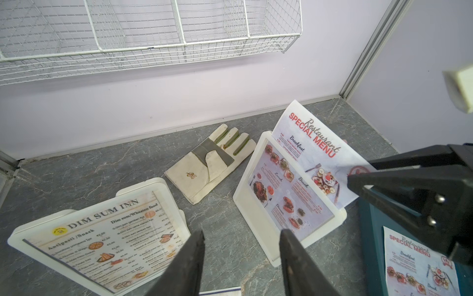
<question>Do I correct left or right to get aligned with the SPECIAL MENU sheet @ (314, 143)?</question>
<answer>Right.</answer>
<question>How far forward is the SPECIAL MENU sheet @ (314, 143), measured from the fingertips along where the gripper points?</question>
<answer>12.2 centimeters.</answer>
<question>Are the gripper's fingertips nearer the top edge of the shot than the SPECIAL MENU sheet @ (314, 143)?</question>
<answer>No.</answer>
